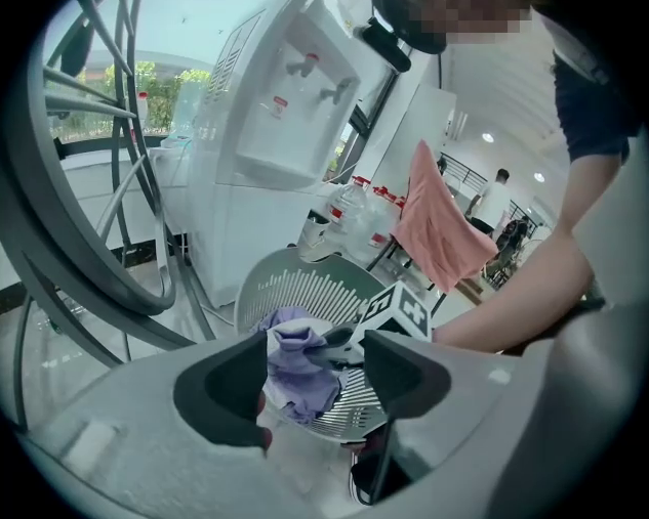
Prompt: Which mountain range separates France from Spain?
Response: The Pyrenees

Prompt: Need depth of the pink cloth at (438, 227) from the camera. Give it in inches.
Response: 27.6 in

Prompt: distance between the pink cloth at (438, 227) and the point at (404, 259)? Give it in inches.
Response: 34.8 in

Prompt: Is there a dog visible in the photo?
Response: No, there is not.

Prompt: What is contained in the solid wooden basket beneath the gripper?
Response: The basket is perforated plastic, not wooden; it contains cloth.

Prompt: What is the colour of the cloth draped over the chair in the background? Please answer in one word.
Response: Pink

